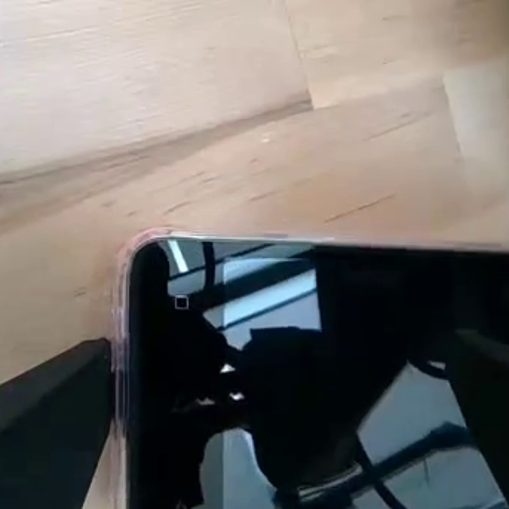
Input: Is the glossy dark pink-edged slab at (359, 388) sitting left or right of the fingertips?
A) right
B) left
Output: A
